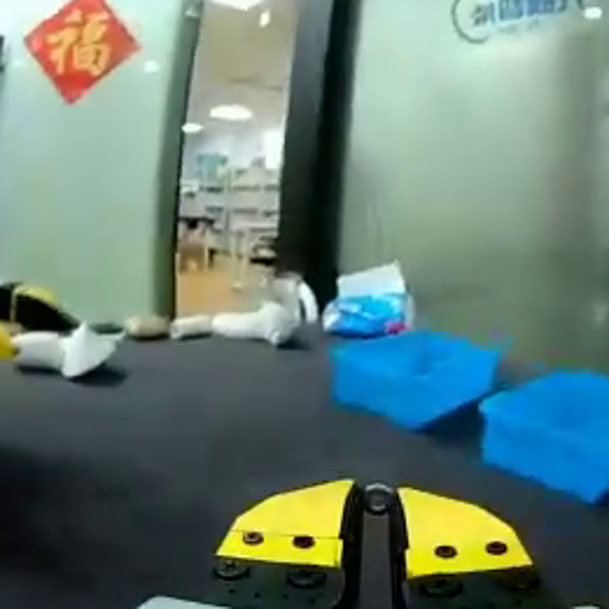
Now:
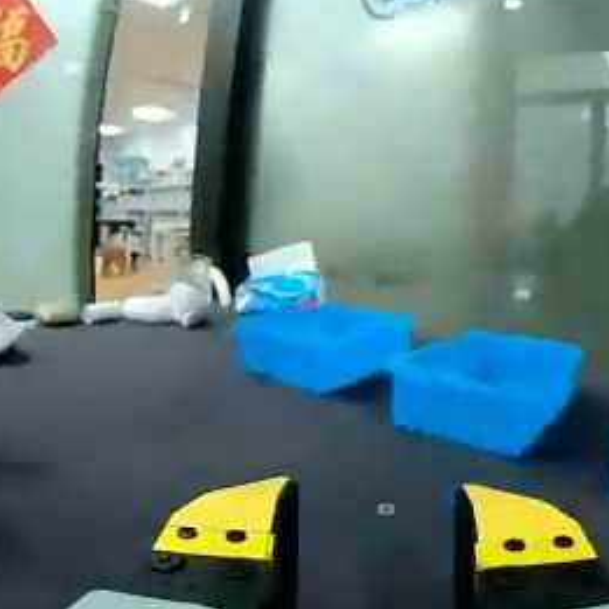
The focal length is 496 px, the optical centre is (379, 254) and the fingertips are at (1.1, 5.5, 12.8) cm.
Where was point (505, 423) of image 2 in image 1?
[585, 467]
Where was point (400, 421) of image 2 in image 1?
[488, 461]
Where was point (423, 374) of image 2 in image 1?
[512, 418]
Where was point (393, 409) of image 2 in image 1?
[483, 451]
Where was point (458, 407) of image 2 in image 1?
[544, 451]
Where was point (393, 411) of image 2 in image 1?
[483, 453]
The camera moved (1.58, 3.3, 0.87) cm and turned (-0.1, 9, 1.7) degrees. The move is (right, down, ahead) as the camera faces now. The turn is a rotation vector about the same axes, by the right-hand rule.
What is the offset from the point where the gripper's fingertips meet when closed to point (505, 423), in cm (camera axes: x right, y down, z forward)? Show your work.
In image 1: (585, 467)
Lens distortion: too large to triangulate
Estimated depth ≈ 31.8 cm
Right of the camera ≈ 8.6 cm
Down from the camera ≈ 11.5 cm
From the fingertips = (right, down, depth) − fingertips = (8.6, 11.5, 31.8) − (1.1, 5.5, 12.8) = (7.5, 6.0, 19.0) cm
Is that point where the fingertips would close? no
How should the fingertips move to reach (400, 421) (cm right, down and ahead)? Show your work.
In image 1: (488, 461)
Lens distortion: too large to triangulate
Estimated depth ≈ 37.2 cm
Right of the camera ≈ 1.6 cm
Down from the camera ≈ 13.0 cm
From the fingertips = (right, down, depth) − fingertips = (1.6, 13.0, 37.2) − (1.1, 5.5, 12.8) = (0.5, 7.5, 24.4) cm
Is that point where the fingertips would close? no
